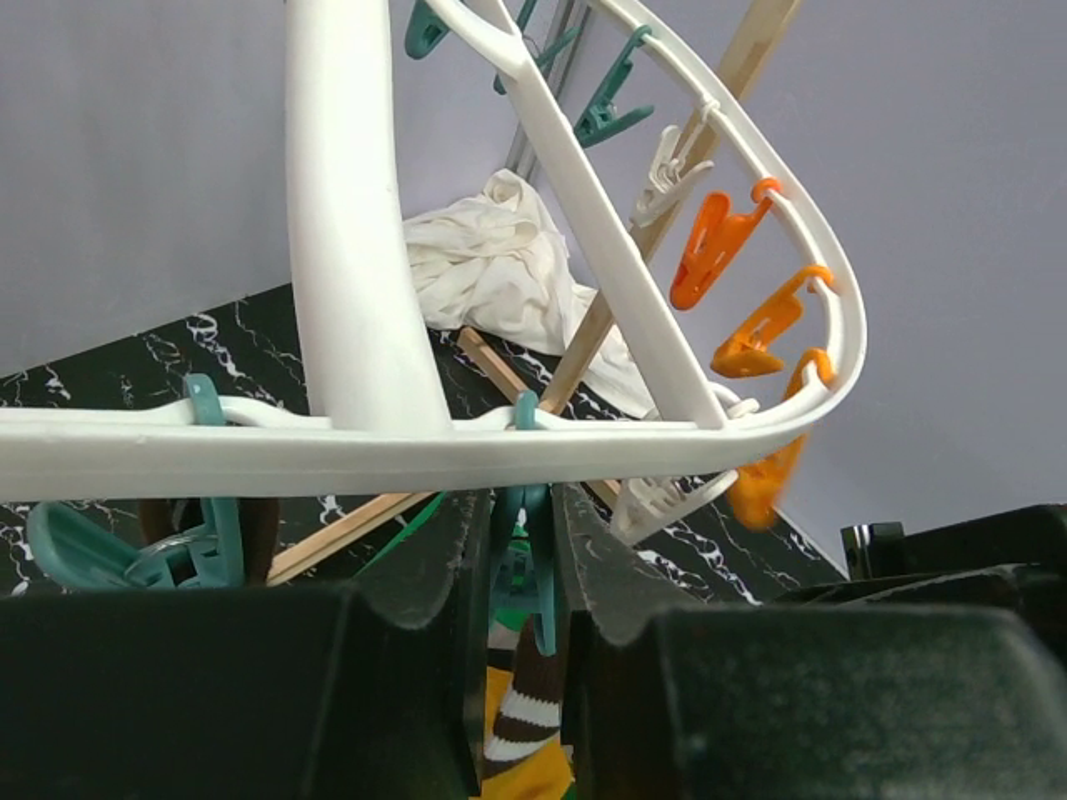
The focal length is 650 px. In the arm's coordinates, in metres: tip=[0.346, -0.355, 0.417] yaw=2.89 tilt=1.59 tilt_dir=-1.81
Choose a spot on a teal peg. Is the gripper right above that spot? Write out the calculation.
Teal peg: at (530, 580)
Spot straight below the gripper: (527, 490)
Gap right in the image ≈ 0.002 m
Gap up in the image ≈ -0.022 m
Image right, in the arm's axes = (cos(yaw), sin(yaw)) = (cos(2.89), sin(2.89)) = (-0.969, 0.249)
Image up, in the arm's axes = (-sin(yaw), cos(yaw)) = (-0.249, -0.969)
Move = gap right * image right + gap up * image up = 0.002 * (-0.969, 0.249) + (-0.022) * (-0.249, -0.969) = (0.004, 0.022) m
Goal = tip + move = (0.346, -0.355) + (0.004, 0.022) = (0.350, -0.333) m
Length of the move = sqrt(0.004^2 + 0.022^2) = 0.022 m
Lined up (within 0.02 m)? 0.022 >= 0.02, so no
